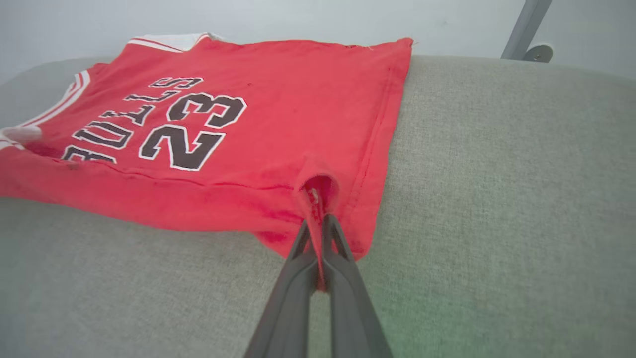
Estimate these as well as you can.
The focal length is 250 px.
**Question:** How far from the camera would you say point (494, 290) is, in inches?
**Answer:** Estimated at 5.7 in.

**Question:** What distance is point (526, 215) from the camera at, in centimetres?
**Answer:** Point (526, 215) sits about 16.3 cm away.

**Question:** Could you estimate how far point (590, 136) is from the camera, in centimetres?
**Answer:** Somewhere near 18.6 cm.

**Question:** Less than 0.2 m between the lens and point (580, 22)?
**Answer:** nope

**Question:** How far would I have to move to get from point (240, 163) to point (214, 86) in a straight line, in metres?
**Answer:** approx 0.135 m

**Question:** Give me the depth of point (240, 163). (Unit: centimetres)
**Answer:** That's 19.9 cm.

